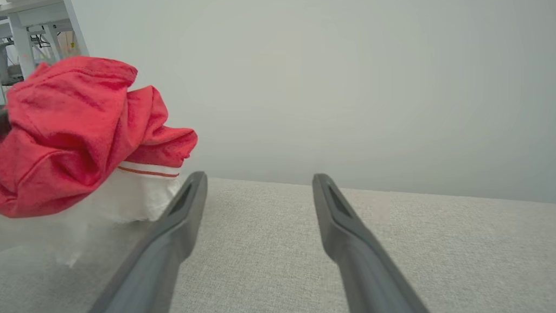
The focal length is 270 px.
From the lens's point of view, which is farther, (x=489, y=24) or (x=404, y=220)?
(x=489, y=24)

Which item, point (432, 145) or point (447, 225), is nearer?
point (447, 225)

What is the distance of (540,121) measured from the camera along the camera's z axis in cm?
51.3

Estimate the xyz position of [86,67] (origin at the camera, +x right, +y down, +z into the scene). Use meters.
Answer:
(-0.161, -0.075, 0.207)

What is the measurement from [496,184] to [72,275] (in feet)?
2.50

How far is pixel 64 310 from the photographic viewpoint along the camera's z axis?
0.25 meters

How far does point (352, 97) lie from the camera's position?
0.57m

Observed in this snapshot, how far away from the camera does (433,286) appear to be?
27.5 cm

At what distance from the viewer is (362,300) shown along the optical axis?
0.219 feet

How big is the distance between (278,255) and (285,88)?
38.5 centimetres

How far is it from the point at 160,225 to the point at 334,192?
60mm

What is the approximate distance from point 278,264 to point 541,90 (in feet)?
1.80

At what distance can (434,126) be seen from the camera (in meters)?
0.56

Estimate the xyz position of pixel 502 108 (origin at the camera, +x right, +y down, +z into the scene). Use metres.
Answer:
(0.410, -0.088, 0.517)

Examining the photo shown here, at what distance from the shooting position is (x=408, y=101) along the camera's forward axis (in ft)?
1.79

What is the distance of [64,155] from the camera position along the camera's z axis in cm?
17.7

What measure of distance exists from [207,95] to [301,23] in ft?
0.89

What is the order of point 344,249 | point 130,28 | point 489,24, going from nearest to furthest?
point 344,249 < point 489,24 < point 130,28

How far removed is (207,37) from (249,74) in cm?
12.3

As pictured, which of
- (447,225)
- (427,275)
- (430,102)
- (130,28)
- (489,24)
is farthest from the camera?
(130,28)

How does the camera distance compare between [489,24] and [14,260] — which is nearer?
[14,260]

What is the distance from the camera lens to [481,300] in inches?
10.31

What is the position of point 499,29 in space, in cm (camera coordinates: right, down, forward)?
(36.5, -21.0, 46.0)
